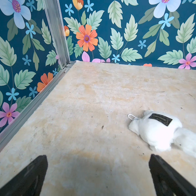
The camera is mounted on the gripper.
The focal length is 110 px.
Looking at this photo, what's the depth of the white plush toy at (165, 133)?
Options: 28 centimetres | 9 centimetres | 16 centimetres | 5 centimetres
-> 16 centimetres
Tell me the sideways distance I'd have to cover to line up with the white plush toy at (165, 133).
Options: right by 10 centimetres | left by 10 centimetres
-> right by 10 centimetres
